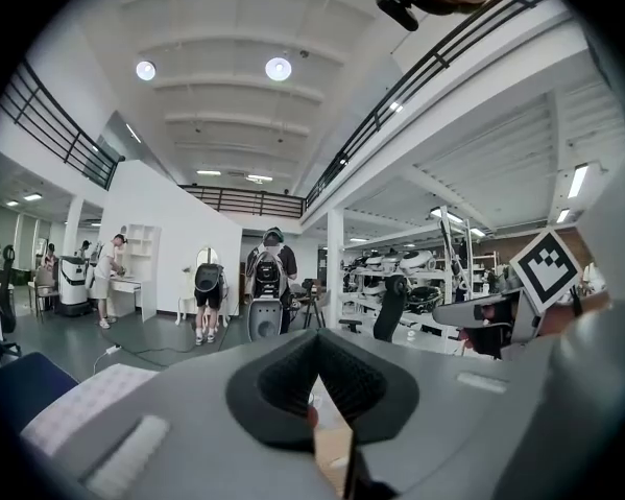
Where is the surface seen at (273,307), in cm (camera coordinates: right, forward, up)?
(-37.3, 144.5, -55.0)

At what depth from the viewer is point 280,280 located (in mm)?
1514

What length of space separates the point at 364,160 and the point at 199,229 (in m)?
3.445

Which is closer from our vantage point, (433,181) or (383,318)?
(383,318)

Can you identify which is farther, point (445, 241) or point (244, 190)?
point (244, 190)

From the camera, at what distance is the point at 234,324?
2.850m

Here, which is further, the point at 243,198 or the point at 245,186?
the point at 245,186

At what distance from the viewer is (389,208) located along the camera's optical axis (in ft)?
11.340

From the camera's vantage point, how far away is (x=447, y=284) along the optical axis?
3.293 feet

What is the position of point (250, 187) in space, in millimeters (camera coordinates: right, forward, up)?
(-3307, 7873, 3351)

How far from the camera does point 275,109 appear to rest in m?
4.261

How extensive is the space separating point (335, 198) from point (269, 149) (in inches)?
200.97

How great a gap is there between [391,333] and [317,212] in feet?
10.843

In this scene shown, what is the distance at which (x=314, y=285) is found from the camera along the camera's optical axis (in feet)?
20.938

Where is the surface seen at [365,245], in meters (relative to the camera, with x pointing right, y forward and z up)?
(0.812, 2.326, 0.065)

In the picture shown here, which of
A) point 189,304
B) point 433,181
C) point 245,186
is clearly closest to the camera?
point 433,181

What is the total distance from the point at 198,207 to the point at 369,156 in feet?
11.560

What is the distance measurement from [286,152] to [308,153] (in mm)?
1438

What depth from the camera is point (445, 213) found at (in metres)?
1.055

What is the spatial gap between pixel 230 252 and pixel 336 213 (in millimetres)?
2397

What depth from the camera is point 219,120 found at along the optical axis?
417.4 centimetres

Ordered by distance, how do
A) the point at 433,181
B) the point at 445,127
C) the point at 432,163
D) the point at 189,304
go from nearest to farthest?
the point at 445,127
the point at 432,163
the point at 433,181
the point at 189,304

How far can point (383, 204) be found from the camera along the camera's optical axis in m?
3.275
